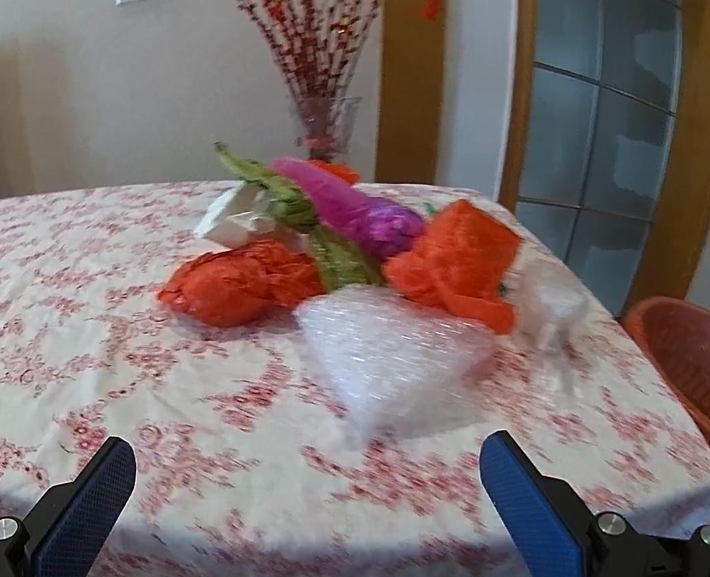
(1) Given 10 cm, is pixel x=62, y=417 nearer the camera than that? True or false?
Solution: false
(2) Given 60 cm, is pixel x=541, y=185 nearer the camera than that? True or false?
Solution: false
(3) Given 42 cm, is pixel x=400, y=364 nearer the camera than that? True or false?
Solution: true
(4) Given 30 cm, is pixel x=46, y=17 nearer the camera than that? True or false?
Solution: false
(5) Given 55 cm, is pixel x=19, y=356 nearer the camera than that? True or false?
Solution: true
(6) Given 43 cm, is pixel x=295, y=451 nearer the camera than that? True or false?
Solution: true
